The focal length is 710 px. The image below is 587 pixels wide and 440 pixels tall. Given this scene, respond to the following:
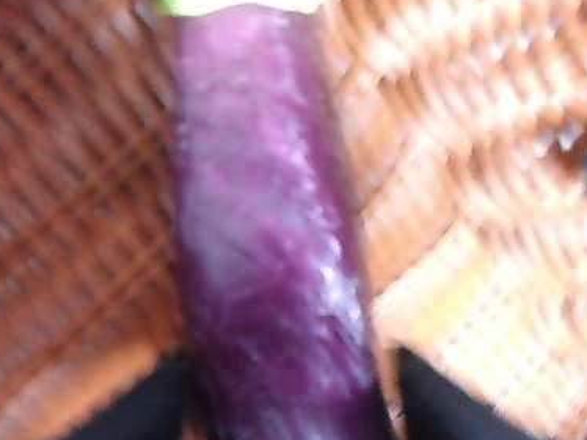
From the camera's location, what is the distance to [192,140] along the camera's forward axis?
0.112 metres

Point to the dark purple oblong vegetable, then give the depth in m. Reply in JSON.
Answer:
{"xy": [275, 344], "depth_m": 0.102}

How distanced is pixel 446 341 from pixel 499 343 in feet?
0.059

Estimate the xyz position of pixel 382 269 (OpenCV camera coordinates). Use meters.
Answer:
(0.027, 0.015, 0.215)

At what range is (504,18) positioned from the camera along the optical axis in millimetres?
174

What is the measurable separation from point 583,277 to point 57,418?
6.02 inches

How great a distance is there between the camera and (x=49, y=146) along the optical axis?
0.177m

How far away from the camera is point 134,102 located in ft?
0.594

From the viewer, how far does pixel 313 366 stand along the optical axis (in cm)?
10.1

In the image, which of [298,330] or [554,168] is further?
[554,168]

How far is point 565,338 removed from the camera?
224 mm

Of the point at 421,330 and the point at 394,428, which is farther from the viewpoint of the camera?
the point at 421,330

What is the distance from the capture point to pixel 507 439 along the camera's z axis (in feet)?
0.282

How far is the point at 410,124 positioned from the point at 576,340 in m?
0.085

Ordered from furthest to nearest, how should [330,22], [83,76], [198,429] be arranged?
[330,22]
[83,76]
[198,429]

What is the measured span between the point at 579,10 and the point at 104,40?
11.3cm

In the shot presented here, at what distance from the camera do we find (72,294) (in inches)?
7.12

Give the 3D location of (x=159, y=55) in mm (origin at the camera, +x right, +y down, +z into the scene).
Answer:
(-34, -42, 182)
